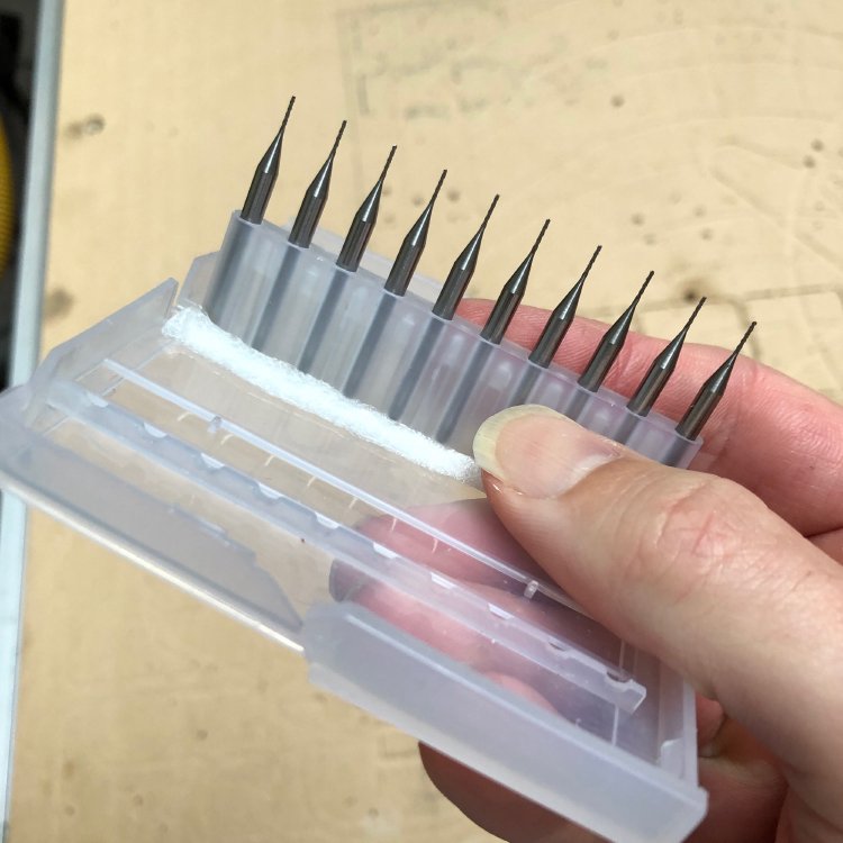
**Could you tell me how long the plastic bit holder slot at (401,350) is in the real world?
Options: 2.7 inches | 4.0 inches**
2.7 inches

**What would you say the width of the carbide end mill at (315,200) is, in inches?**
0.1 inches

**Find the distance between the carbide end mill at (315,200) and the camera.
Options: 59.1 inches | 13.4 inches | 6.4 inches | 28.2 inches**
6.4 inches

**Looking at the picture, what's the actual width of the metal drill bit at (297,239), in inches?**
0.1 inches

